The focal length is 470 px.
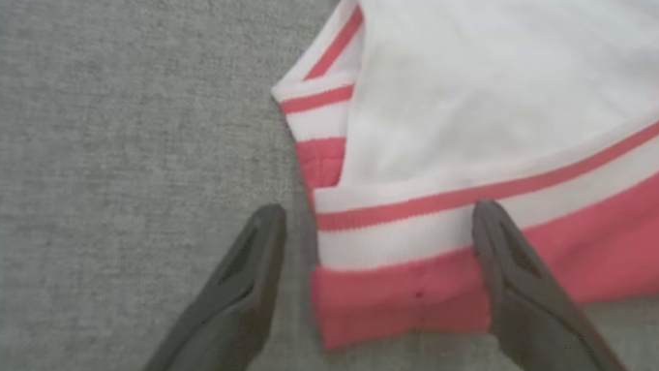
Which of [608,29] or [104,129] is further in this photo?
[608,29]

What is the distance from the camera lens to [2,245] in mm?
96

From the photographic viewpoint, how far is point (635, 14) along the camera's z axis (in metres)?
0.13

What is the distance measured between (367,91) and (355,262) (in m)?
0.04

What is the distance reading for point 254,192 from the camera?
0.11 metres

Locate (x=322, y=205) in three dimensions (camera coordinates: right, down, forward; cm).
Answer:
(-0.1, 0.4, 10.3)

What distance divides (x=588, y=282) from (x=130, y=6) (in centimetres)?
13.0

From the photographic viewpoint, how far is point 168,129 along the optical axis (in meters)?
0.11

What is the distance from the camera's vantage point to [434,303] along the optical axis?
4.02 inches

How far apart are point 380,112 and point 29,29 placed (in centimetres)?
8.1

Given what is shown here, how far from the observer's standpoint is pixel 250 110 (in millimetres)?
114

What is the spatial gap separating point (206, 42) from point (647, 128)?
117 millimetres

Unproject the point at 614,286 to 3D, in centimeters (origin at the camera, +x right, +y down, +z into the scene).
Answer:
(7.2, 2.5, 11.2)

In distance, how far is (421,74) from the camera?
4.41 inches

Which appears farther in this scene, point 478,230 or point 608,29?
point 608,29

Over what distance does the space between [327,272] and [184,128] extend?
0.150ft

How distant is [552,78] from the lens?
0.392ft

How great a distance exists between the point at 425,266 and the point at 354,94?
0.04 metres

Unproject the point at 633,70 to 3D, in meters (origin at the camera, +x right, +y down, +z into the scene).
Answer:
(0.085, -0.033, 0.124)

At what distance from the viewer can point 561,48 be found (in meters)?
0.12

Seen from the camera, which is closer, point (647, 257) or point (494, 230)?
point (494, 230)
